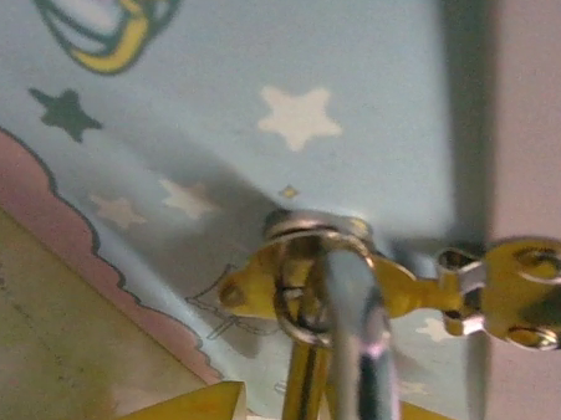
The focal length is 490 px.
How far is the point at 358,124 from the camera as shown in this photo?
5.2 cm

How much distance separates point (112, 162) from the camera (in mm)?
61

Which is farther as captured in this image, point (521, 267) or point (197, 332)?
point (197, 332)

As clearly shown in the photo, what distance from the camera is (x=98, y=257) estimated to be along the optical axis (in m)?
0.08

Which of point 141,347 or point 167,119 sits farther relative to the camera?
point 141,347

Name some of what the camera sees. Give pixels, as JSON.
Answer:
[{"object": "shackle", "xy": [356, 334]}, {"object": "small ring", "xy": [296, 297]}]

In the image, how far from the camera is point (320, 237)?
64mm

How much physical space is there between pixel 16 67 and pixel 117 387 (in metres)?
0.06

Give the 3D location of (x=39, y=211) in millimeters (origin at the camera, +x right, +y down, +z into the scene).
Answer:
(-34, 0, 69)

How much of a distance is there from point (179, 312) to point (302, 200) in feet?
0.12

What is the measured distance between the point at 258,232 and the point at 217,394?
3.2 centimetres

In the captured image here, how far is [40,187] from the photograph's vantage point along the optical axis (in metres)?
0.07

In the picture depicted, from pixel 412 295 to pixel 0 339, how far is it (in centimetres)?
5.7

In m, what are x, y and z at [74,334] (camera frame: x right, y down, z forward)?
(-0.033, 0.020, 0.077)

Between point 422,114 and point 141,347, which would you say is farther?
point 141,347

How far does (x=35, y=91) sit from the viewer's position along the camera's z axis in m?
0.05

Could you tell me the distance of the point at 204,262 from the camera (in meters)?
0.08

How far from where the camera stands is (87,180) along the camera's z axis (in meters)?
0.06
